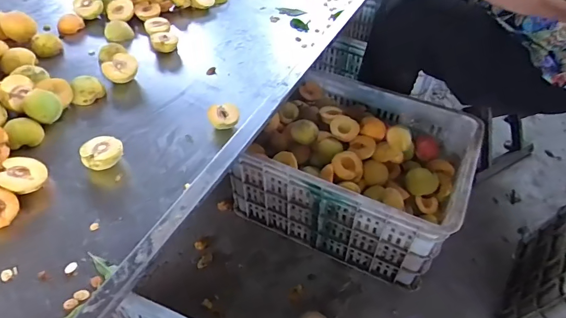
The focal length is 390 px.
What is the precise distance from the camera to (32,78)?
2.287 feet

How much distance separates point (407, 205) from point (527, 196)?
520mm

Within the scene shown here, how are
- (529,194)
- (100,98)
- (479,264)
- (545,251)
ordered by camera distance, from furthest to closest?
(529,194) → (479,264) → (545,251) → (100,98)

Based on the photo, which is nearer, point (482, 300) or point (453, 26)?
point (482, 300)

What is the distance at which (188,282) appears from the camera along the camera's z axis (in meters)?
0.909

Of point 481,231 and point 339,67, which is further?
point 339,67

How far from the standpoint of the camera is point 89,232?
0.558 meters

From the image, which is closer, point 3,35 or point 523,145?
point 3,35

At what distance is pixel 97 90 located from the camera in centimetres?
71.4

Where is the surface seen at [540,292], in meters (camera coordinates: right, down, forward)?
(0.510, 0.266, 0.771)

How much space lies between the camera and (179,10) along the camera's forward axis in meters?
0.957

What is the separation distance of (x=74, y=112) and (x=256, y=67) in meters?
0.366

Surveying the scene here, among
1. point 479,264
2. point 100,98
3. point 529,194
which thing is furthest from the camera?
point 529,194

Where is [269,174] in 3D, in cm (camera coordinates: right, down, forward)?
(-2.9, 3.5, 85.5)

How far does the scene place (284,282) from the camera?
0.901 meters

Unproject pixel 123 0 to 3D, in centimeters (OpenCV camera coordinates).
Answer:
(-35.9, -35.8, 87.6)

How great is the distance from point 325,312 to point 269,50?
1.991ft

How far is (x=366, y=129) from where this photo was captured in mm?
921

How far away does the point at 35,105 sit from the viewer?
65.4 cm

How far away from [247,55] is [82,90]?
1.148ft

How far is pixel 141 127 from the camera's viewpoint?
2.275 ft

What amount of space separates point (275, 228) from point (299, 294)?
6.93 inches

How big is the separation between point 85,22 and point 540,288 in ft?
3.647
